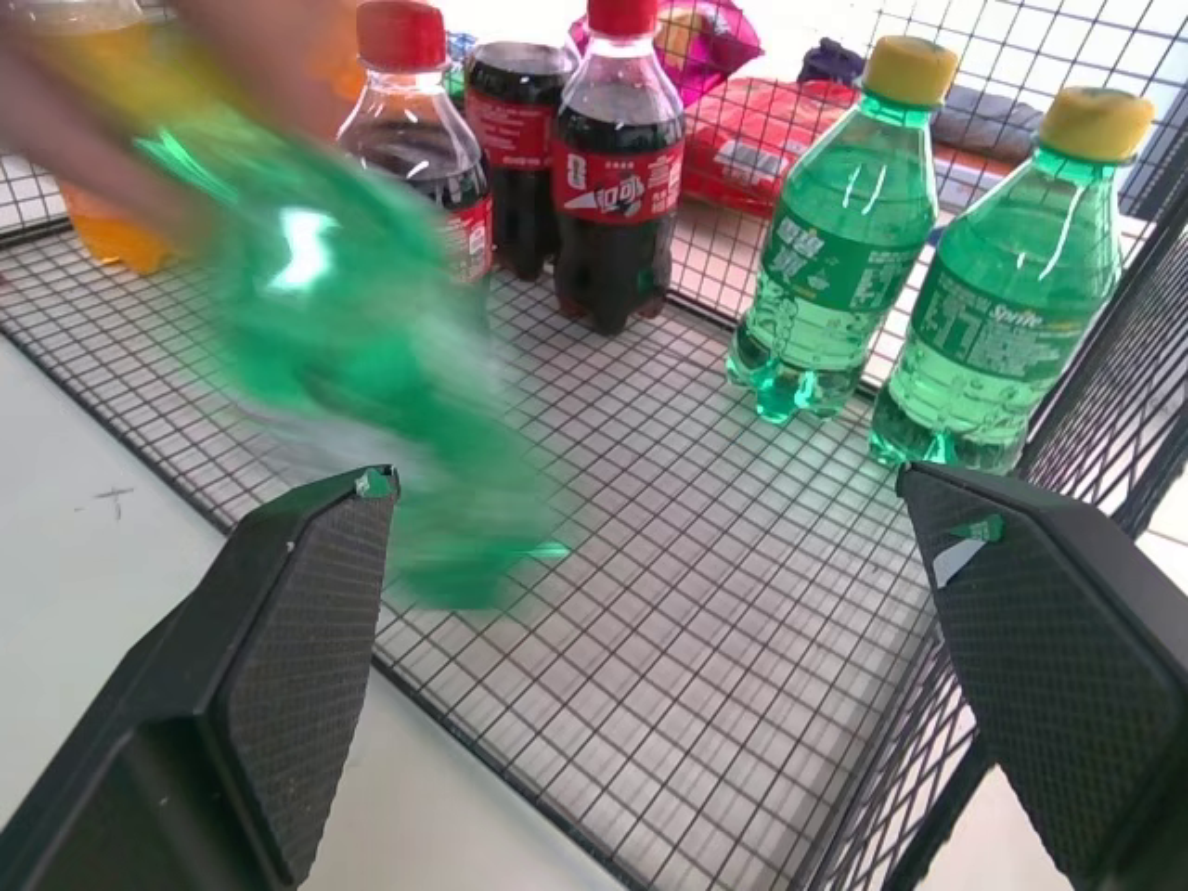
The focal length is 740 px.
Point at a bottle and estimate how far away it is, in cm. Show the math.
Pixel: (1025, 270)
Edge pixels: (939, 244), (1092, 320)
Apparent span = sqrt((1092 - 939)^2 + (320 - 244)^2) = 171 px
Real span: about 5.8 cm
Distance from the camera = focal length * real span / apparent span = 740 * 5.8 / 171 = 25.1 cm
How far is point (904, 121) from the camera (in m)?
0.263
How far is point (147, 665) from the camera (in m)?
0.059
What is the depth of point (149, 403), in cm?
32.2
